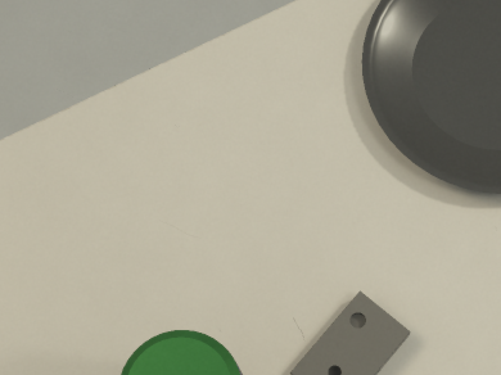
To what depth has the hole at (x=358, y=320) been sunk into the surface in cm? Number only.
0.4

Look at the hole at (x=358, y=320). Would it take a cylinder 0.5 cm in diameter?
Yes.

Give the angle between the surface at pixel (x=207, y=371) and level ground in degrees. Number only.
0

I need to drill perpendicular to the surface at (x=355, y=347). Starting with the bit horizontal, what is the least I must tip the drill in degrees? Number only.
90

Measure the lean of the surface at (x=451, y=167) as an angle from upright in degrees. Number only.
68

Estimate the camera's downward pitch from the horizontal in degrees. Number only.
70

